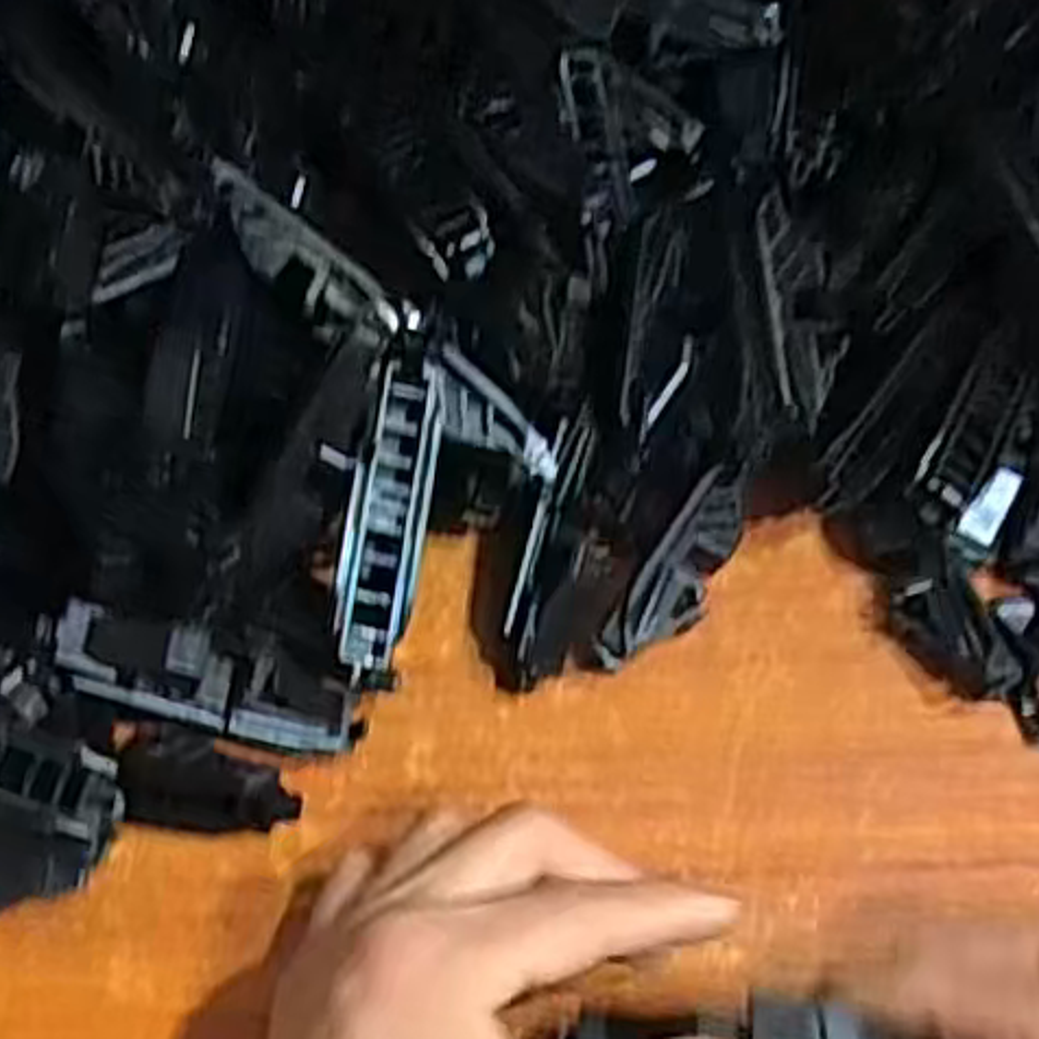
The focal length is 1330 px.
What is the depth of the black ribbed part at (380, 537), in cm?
32.5
